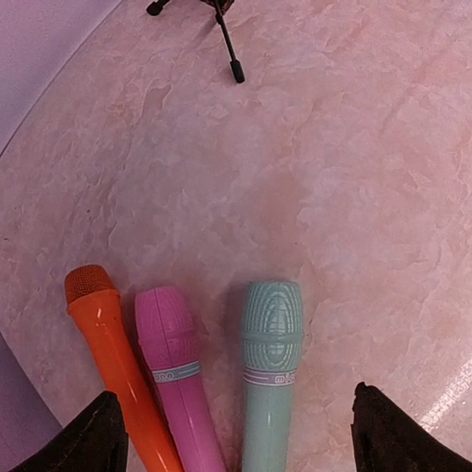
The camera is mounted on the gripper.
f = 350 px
To move the view from the orange microphone at 93,307 over to the tripod at 238,74, should the camera pan right or left? Right.
With a barrier placed midway between the orange microphone at 93,307 and the tripod at 238,74, which side of it in the image, right or left, would the arm reach to grab the tripod at 238,74? Right.
If the picture loses rows of pixels from its bottom, does the orange microphone at 93,307 outlast the tripod at 238,74? No.
